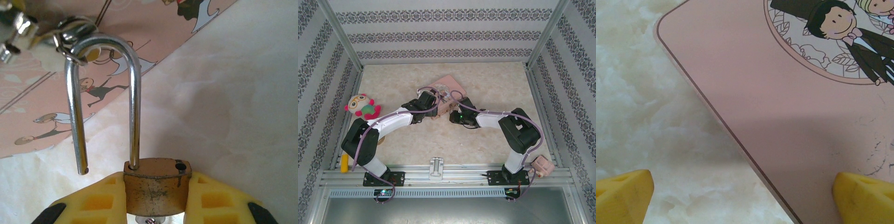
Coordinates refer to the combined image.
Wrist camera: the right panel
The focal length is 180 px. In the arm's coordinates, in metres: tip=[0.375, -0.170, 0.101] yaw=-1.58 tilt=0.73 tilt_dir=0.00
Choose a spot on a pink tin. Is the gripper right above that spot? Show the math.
Pink tin: at (782, 116)
Where the gripper would land: (744, 173)
Offset right in the image ≈ 0.024 m
Offset up in the image ≈ 0.036 m
Image right, in the arm's axes = (cos(yaw), sin(yaw)) = (cos(-1.58), sin(-1.58)) = (-0.009, -1.000)
Image up, in the arm's axes = (-sin(yaw), cos(yaw)) = (1.000, -0.009)
Move = offset right × image right + offset up × image up = 0.024 × (-0.009, -1.000) + 0.036 × (1.000, -0.009) = (0.036, -0.024) m
Goal = tip + move = (0.375, -0.170) + (0.036, -0.024) = (0.411, -0.194) m
Distance to move = √(0.036² + (-0.024)²) = 0.043 m
Lined up (within 0.02 m)? 0.043 ≥ 0.02, so no
